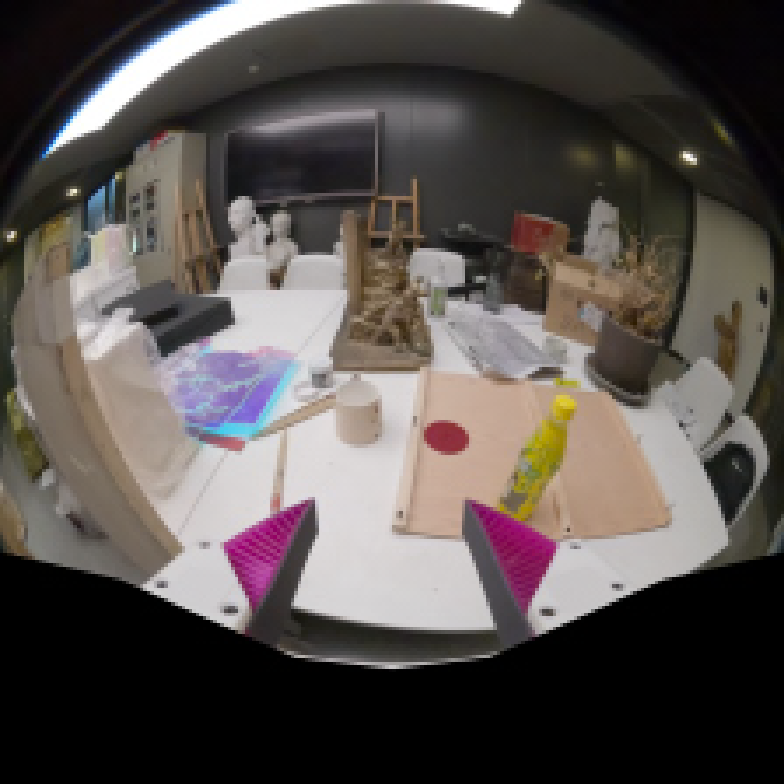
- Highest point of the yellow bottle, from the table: 22.4 cm
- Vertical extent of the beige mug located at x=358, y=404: 9.2 cm
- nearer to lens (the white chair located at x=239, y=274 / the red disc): the red disc
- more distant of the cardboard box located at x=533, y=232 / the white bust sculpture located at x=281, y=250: the white bust sculpture
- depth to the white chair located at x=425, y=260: 189.9 cm
